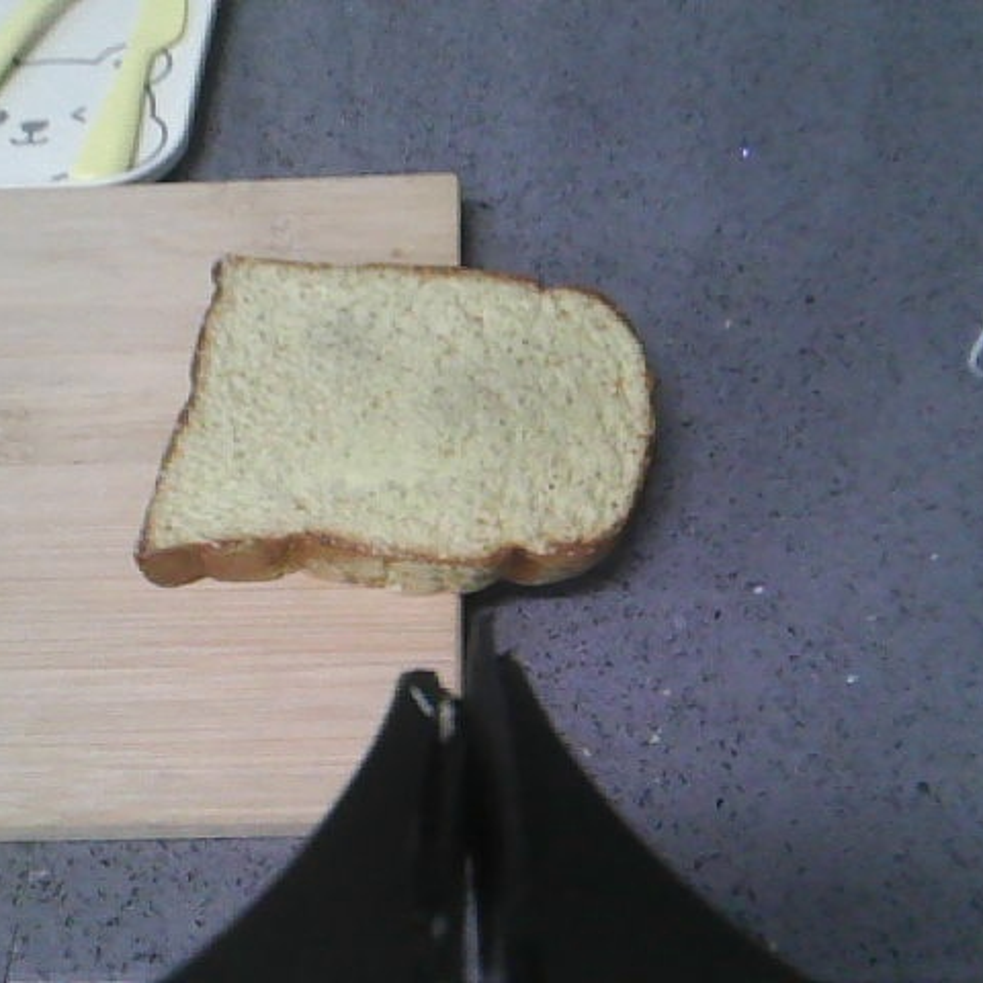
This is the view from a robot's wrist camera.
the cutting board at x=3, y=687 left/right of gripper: left
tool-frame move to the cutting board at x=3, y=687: left: 124 mm, down: 82 mm, forward: 139 mm
